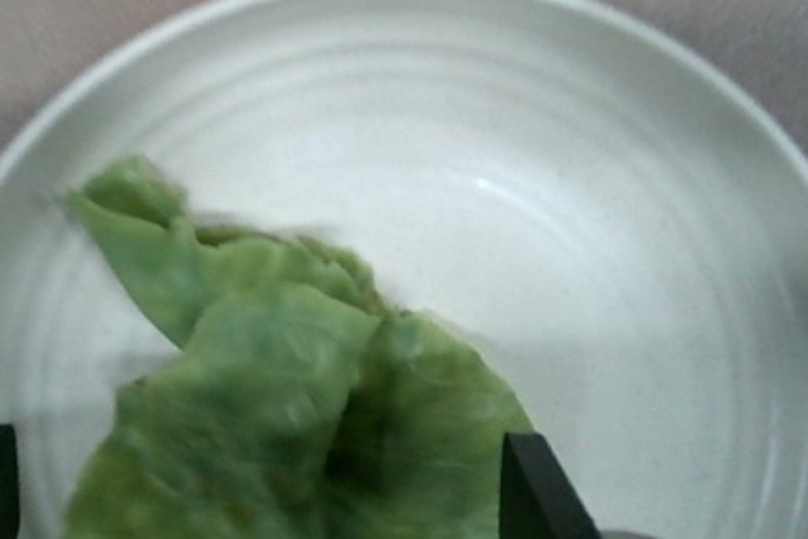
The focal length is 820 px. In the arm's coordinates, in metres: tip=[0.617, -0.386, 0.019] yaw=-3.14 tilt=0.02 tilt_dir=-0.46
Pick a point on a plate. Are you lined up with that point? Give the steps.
Plate: pixel (686, 238)
Spot straight below the gripper: (262, 458)
Error right in the image ≈ 0.090 m
Error up in the image ≈ 0.043 m
Image right, in the arm's axes = (cos(yaw), sin(yaw)) = (cos(-3.14), sin(-3.14)) = (-1.000, -0.002)
Image up, in the arm's axes = (-sin(yaw), cos(yaw)) = (0.002, -1.000)
Move = error right × image right + error up × image up = 0.090 × (-1.000, -0.002) + 0.043 × (0.002, -1.000) = (-0.090, -0.043) m
New position = tip + move = (0.617, -0.386) + (-0.090, -0.043) = (0.527, -0.429) m
Length of the move = √((-0.090)² + (-0.043)²) = 0.100 m
Lined up (within 0.02 m)? 0.100 ≥ 0.02, so no
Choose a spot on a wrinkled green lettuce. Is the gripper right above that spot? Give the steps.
Wrinkled green lettuce: pixel (287, 461)
Spot straight below the gripper: (262, 458)
Error right in the image ≈ 0.005 m
Error up in the image ≈ 0.000 m
Image right, in the arm's axes = (cos(yaw), sin(yaw)) = (cos(-3.14), sin(-3.14)) = (-1.000, -0.002)
Image up, in the arm's axes = (-sin(yaw), cos(yaw)) = (0.002, -1.000)
Move = error right × image right + error up × image up = 0.005 × (-1.000, -0.002) + 0.000 × (0.002, -1.000) = (-0.005, 0.000) m
New position = tip + move = (0.617, -0.386) + (-0.005, 0.000) = (0.612, -0.386) m
Length of the move = √((-0.005)² + 0.000²) = 0.005 m
Lined up (within 0.02 m)? 0.005 < 0.02, so yes
